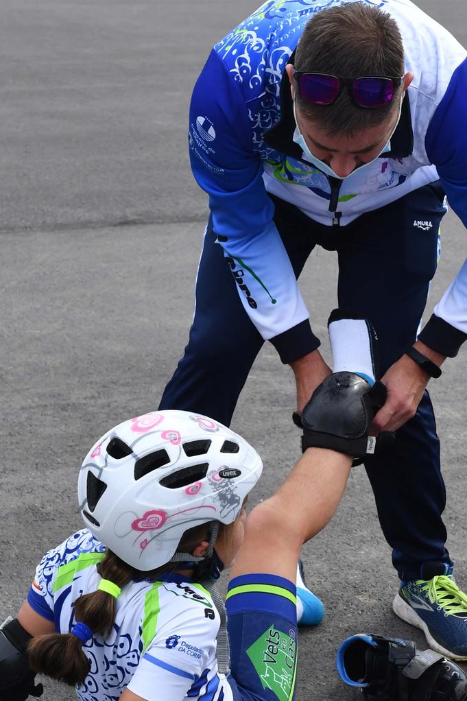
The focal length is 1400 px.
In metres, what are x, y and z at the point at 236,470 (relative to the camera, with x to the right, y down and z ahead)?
(0.01, 0.26, 3.08)

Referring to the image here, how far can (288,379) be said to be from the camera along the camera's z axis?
566 cm

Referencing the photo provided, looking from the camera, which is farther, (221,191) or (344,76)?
(221,191)

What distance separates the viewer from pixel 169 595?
3081 mm

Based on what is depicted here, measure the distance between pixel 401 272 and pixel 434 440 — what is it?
20.9 inches

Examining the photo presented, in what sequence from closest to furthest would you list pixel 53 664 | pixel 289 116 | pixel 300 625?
pixel 53 664, pixel 289 116, pixel 300 625

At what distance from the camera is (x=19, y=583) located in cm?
417

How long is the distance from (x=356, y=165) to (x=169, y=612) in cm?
112

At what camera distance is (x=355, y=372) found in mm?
3596

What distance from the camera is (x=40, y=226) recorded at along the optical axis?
23.9 ft

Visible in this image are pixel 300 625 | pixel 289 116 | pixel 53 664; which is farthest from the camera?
pixel 300 625

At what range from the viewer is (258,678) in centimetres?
336

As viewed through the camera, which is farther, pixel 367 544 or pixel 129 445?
pixel 367 544

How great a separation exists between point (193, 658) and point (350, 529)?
1711 millimetres

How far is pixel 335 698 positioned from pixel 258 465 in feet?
3.03

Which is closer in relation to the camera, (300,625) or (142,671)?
(142,671)

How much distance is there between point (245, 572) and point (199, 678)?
0.39 meters

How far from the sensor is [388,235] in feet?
12.3

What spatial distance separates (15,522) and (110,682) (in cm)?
144

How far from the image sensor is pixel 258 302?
12.2 ft

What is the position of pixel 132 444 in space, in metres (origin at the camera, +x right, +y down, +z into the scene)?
(-0.22, 0.20, 3.04)

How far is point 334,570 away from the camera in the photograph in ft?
14.3

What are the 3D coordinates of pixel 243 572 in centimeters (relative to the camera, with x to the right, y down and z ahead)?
(2, 55, 345)
